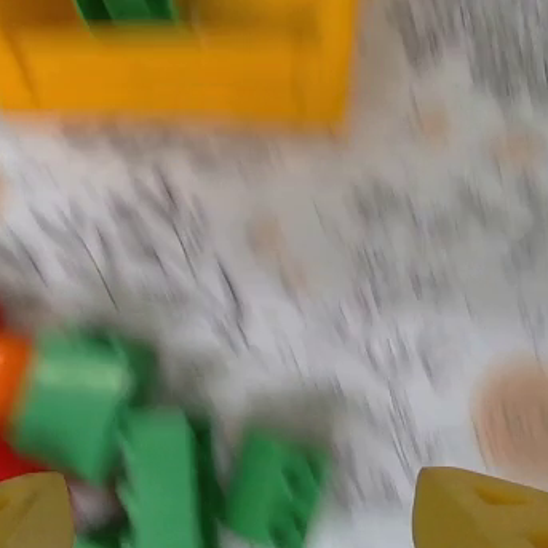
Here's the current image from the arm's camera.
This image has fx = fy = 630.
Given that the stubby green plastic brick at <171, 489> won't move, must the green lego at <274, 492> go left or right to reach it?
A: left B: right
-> A: left
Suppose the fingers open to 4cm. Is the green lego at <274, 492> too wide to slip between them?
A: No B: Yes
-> A: No
